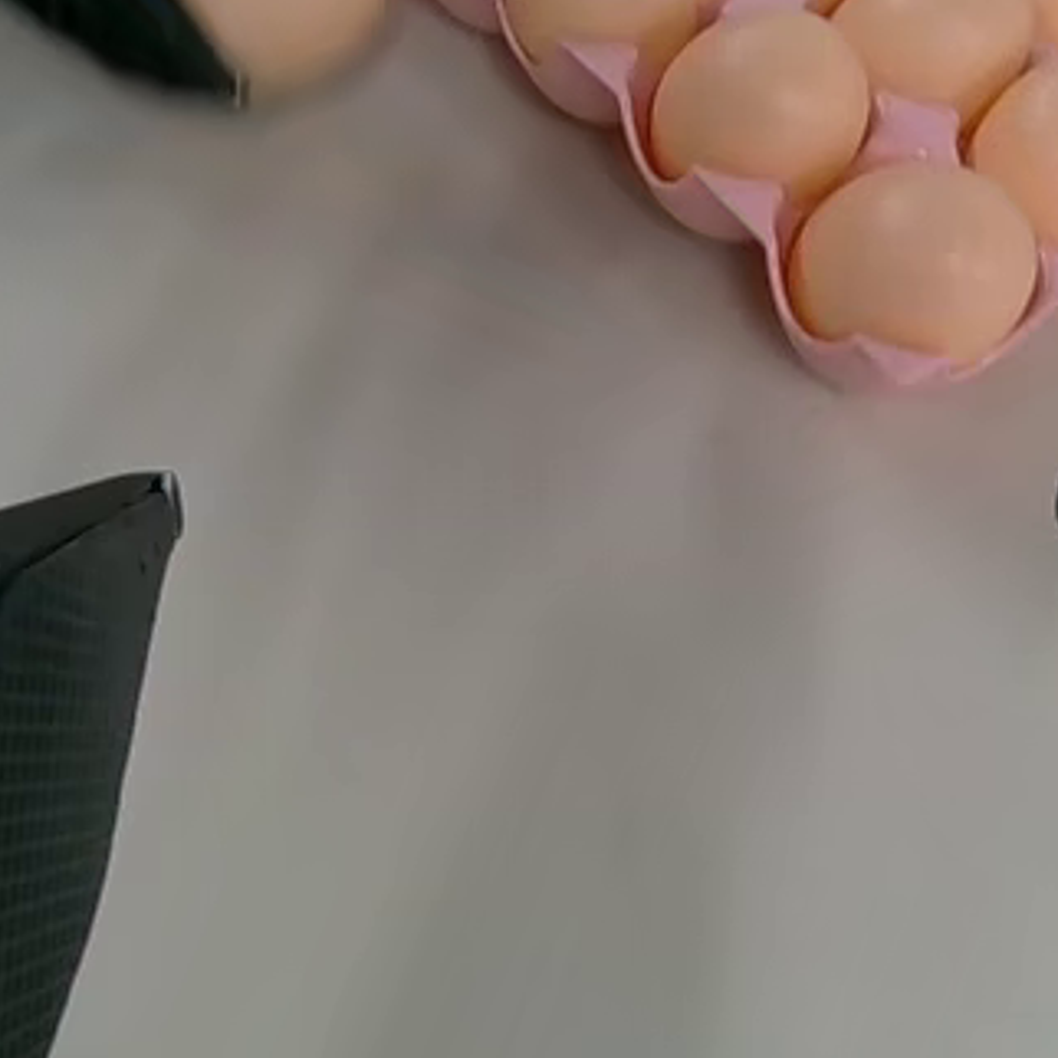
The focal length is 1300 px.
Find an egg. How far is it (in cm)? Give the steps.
Position in the image: (915, 261)
Edges: (801, 235), (1036, 280)
Size in pixels = √((1036 - 801)² + (280 - 235)²) = 239 px
Actual size ≈ 4.2 cm
Depth = focal length × actual size / size in pixels = 1300 × 4.2 / 239 = 22.8 cm
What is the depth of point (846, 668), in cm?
21.3
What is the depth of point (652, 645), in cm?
21.4
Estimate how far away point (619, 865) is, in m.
0.188
